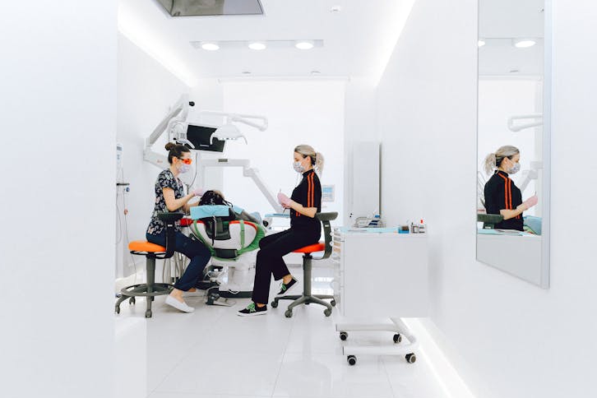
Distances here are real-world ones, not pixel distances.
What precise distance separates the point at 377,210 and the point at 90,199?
5.01 meters

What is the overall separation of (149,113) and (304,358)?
3.56 m

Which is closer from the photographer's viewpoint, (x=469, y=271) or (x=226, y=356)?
(x=469, y=271)

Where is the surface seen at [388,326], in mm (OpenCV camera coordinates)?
(650, 916, 2968)

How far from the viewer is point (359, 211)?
593 centimetres

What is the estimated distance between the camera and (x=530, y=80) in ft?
4.63

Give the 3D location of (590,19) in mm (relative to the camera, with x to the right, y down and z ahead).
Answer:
(792, -486, 1112)

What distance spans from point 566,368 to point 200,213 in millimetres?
2961

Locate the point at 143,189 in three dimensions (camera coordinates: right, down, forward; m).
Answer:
(-1.78, -0.11, 4.73)

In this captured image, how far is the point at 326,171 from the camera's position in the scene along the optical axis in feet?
20.7

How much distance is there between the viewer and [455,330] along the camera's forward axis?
2.24m

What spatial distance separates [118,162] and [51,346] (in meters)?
3.48

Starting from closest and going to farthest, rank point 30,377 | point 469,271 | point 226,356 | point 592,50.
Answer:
1. point 30,377
2. point 592,50
3. point 469,271
4. point 226,356

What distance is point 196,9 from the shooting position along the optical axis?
3.90 metres

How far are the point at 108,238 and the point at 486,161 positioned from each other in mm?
1544

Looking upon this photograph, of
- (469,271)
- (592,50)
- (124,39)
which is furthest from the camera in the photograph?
(124,39)

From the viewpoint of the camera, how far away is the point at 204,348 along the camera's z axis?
9.27 feet

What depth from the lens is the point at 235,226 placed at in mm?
3778

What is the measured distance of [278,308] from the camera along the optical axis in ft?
12.6

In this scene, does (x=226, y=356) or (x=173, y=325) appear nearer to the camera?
(x=226, y=356)

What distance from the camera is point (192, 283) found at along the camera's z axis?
12.1 feet

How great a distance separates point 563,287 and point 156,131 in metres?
4.14

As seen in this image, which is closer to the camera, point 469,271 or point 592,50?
point 592,50
